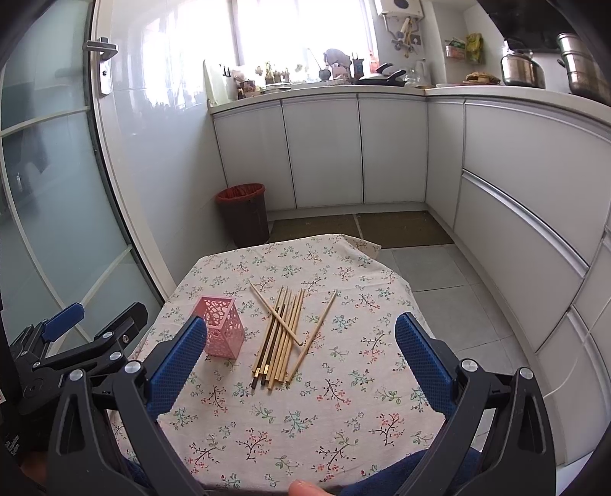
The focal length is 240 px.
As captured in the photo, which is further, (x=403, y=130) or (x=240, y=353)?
(x=403, y=130)

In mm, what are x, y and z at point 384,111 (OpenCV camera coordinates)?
(441, -748, 1033)

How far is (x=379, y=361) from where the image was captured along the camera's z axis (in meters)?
0.367

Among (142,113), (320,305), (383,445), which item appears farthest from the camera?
(142,113)

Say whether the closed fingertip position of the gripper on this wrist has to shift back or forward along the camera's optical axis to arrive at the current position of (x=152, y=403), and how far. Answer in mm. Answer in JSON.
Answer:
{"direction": "back", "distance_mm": 72}

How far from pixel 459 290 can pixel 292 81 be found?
5.735ft

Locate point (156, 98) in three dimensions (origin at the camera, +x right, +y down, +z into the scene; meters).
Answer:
(-0.554, -0.591, 0.629)

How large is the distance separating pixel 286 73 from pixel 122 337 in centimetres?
192.7

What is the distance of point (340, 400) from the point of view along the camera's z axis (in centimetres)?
31.7

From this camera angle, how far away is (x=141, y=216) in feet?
1.658

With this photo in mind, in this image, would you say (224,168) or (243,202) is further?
(224,168)

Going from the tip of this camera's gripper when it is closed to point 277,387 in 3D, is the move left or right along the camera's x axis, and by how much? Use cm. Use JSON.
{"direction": "left", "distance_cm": 4.1}

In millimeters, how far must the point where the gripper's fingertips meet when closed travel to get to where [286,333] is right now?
341

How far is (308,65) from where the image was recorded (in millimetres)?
1374

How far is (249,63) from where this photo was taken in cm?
137.4

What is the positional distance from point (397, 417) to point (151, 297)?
2.084 ft

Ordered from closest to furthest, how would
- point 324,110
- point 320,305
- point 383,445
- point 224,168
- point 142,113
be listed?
1. point 383,445
2. point 320,305
3. point 142,113
4. point 324,110
5. point 224,168

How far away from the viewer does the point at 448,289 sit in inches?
31.62

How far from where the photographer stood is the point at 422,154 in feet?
3.720

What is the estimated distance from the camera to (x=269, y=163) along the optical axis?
125.4 centimetres

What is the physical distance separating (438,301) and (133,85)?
1346 millimetres

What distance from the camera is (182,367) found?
8.3 cm

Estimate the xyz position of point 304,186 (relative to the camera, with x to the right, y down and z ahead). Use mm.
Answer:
(16, -382, 1319)

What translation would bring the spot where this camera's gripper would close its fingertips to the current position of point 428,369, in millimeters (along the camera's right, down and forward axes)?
(51, 11, -52)

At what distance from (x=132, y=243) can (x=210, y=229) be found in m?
0.662

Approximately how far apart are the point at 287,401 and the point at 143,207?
71.0cm
